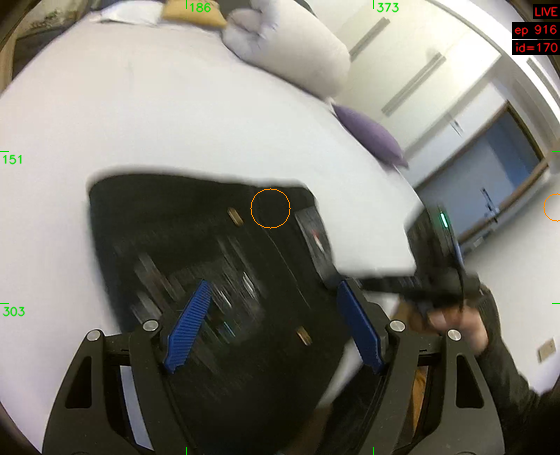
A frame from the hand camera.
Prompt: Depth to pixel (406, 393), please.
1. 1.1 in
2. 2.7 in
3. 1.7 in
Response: 3.

